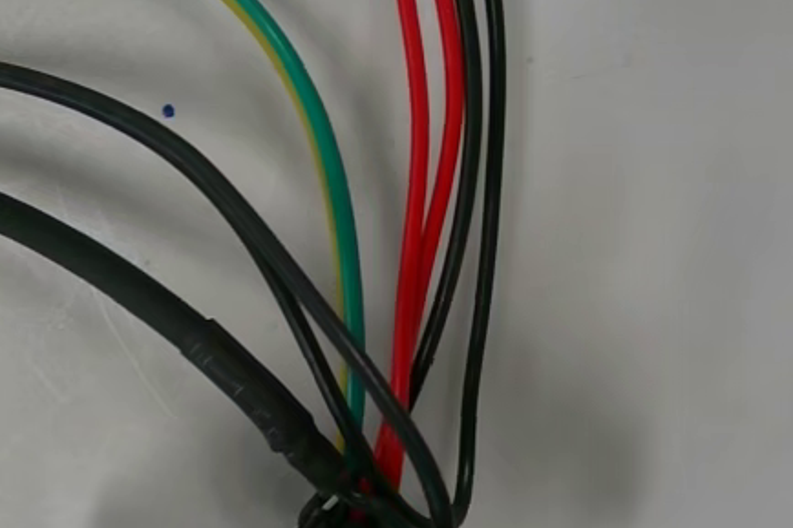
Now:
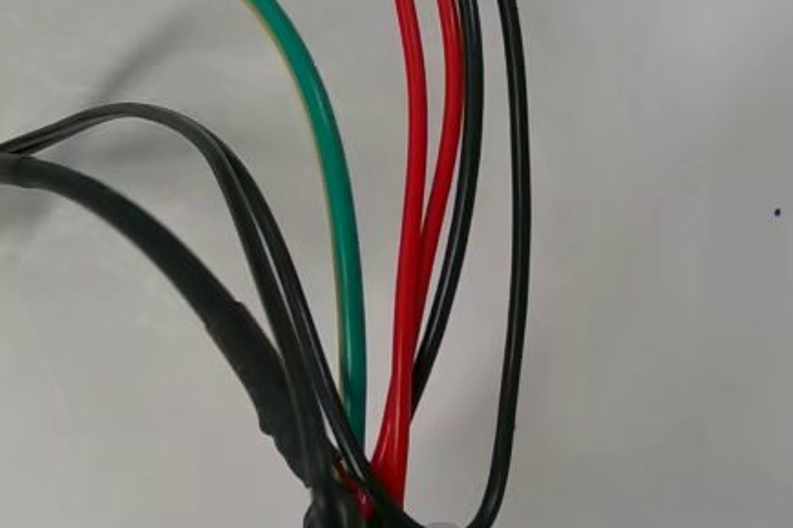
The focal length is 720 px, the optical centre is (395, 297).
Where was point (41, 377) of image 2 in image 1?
out of view
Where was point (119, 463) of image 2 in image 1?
out of view
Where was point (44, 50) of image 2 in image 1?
out of view
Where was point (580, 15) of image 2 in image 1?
out of view
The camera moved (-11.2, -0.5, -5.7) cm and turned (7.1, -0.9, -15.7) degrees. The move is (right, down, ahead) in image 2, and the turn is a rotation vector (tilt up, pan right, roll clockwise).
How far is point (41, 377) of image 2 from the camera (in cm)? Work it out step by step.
Match in image 1: out of view, so can't triangulate
Estimated depth ≈ 16.2 cm
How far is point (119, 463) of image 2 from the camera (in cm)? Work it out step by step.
Match in image 1: out of view, so can't triangulate
Estimated depth ≈ 16.3 cm
